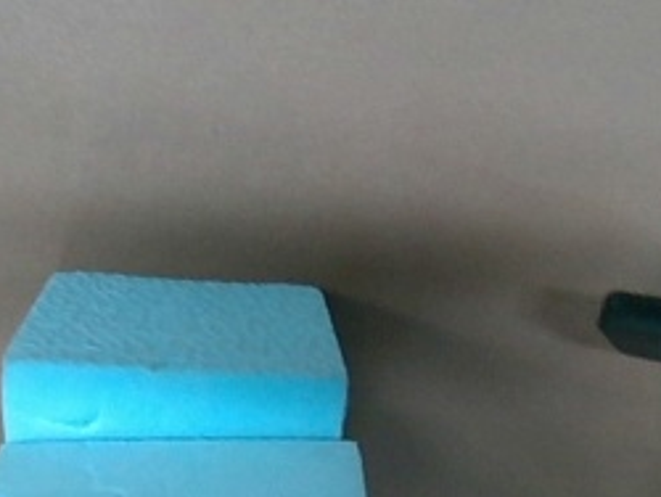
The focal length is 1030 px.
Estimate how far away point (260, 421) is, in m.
0.167
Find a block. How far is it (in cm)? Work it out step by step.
Position in the image: (115, 358)
Edges: (6, 356), (342, 356)
Size in pixels = 342 − 6 = 336 px
Physical size ≈ 5.7 cm
Depth = focal length × physical size / size in pixels = 1030 × 5.7 / 336 = 17.5 cm
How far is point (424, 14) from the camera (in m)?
0.215
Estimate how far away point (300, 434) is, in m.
0.168
